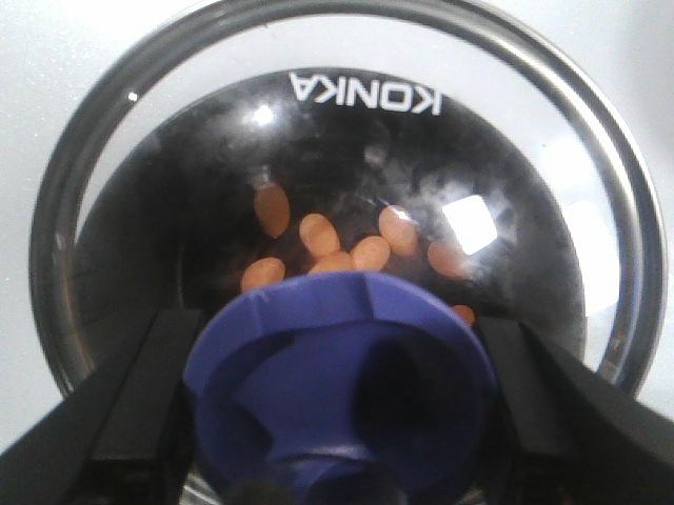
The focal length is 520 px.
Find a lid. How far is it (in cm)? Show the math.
Position in the image: (270, 141)
Edges: (40, 194), (653, 195)
Apparent size = sqrt((653 - 40)^2 + (195 - 194)^2) = 613 px
Actual size: about 15.0 cm
Depth = focal length * actual size / apparent size = 520 * 15.0 / 613 = 12.7 cm
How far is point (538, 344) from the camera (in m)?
0.073
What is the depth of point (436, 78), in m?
0.159
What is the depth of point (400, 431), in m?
0.067
